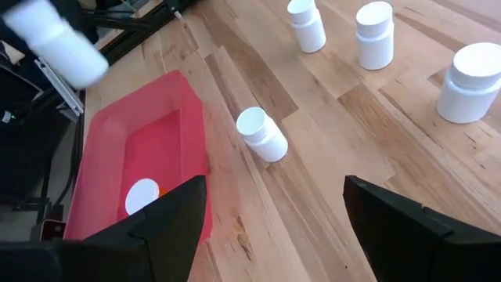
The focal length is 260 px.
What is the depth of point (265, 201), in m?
0.300
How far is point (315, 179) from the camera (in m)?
0.287
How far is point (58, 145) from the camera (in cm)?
238.9
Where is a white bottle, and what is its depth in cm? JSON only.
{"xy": [374, 15], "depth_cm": 26.9}
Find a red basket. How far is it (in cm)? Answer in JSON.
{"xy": [145, 144], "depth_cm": 44.2}
